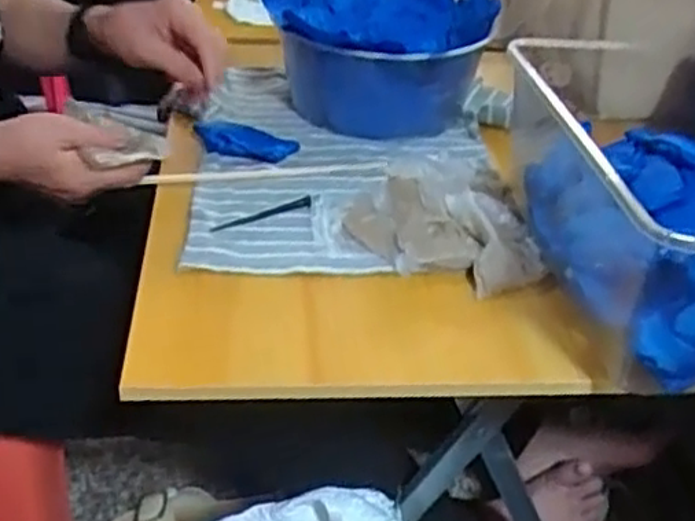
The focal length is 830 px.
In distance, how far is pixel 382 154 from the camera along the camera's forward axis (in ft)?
2.70

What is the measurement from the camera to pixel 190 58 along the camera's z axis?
0.81 metres

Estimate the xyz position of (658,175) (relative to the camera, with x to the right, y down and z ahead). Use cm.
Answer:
(26.0, -7.2, 69.4)

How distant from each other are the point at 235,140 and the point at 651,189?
39.2cm

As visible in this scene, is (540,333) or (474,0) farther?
(474,0)

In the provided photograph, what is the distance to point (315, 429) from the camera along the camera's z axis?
1.07 meters

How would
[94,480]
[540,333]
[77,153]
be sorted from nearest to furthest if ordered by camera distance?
[540,333]
[77,153]
[94,480]

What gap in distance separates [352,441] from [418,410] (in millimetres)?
97

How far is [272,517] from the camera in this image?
0.74 meters

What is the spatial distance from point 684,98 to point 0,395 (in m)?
0.81

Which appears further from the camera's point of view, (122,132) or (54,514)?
(54,514)

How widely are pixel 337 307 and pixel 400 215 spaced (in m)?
0.11

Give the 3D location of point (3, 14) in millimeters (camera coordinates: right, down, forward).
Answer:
(-408, -292, 975)

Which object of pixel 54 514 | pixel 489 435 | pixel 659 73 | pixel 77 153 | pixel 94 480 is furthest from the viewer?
pixel 94 480

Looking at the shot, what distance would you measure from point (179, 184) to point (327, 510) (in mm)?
313

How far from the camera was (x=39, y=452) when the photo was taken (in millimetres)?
880

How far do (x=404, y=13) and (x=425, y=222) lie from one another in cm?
43.1

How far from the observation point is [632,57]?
1.01m

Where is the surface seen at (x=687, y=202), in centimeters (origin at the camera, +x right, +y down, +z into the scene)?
(27.3, -4.7, 66.9)

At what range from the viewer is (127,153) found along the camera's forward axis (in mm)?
724

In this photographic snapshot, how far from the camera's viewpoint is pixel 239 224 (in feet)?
2.32

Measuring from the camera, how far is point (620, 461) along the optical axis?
1.11m
